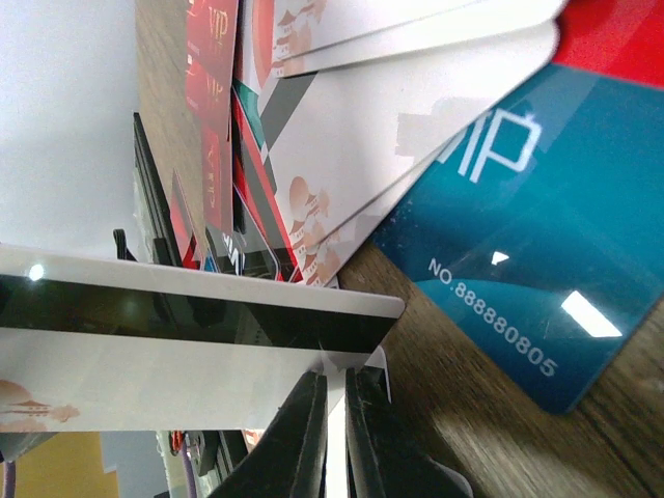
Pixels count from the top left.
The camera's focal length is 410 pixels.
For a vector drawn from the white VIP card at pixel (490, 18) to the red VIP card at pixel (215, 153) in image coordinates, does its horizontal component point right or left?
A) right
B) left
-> B
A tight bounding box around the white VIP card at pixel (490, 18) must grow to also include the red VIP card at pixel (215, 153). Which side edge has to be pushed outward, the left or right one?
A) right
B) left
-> B
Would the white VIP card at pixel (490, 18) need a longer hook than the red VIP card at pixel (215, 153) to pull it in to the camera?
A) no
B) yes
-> A
